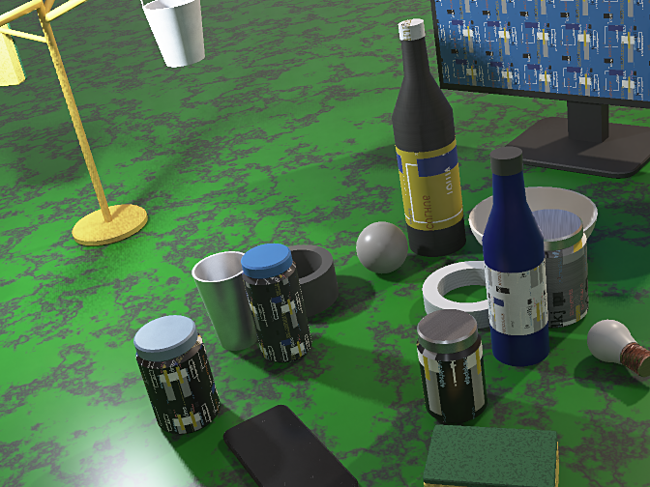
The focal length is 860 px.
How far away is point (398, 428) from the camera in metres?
0.85

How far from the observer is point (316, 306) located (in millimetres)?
1057

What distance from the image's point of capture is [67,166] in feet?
5.50

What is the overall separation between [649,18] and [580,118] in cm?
19.4

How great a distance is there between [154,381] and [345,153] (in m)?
0.73

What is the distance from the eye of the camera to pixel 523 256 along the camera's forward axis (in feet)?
2.77

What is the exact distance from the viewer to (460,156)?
4.600ft

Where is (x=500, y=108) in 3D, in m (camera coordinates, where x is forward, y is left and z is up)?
(1.554, -0.314, 0.242)

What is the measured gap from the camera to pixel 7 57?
4.152 ft

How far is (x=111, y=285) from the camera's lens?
121.5 centimetres

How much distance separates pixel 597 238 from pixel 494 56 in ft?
1.31

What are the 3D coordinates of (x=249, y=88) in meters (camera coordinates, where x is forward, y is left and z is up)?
(1.918, 0.169, 0.346)

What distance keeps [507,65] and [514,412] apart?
688 millimetres

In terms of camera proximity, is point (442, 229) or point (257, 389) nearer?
point (257, 389)

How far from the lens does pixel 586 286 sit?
0.95 metres

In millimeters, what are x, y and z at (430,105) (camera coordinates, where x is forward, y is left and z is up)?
(1045, -128, 166)

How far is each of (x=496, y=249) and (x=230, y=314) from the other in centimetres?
31.9

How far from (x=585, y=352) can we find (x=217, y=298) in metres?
0.40

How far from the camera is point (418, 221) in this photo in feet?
3.67
